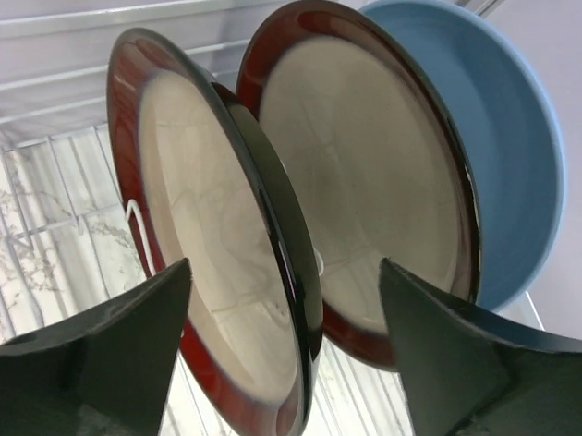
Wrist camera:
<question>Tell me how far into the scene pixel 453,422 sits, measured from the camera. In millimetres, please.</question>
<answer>84 mm</answer>
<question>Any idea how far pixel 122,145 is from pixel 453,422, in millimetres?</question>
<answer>208 mm</answer>
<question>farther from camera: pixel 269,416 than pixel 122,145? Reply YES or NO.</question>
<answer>NO</answer>
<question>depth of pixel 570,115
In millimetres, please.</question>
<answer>287 mm</answer>
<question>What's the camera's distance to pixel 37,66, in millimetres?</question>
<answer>199 mm</answer>
